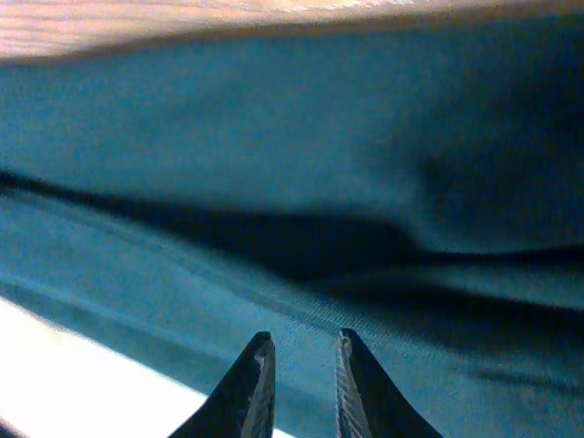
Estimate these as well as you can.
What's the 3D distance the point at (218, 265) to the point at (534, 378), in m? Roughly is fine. around 0.12 m
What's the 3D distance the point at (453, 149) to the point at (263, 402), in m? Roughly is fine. around 0.09 m
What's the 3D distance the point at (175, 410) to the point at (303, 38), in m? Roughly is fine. around 0.21 m
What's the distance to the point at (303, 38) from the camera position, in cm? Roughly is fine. around 12 cm
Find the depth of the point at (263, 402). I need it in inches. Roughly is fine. around 3 in
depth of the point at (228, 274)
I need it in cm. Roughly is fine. around 17 cm
